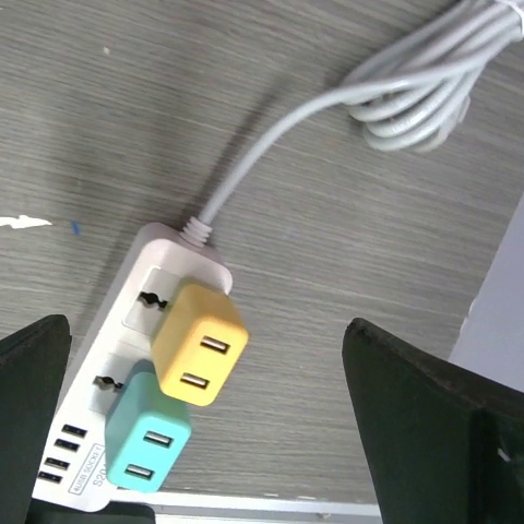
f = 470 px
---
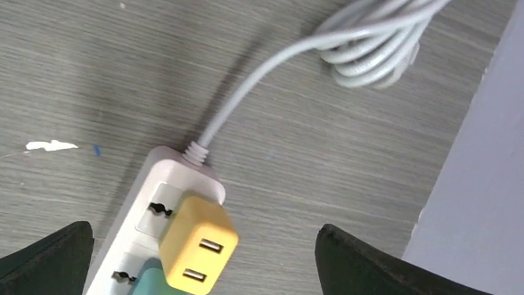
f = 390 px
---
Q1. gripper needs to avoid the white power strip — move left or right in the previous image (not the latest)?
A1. right

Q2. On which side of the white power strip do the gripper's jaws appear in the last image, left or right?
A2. right

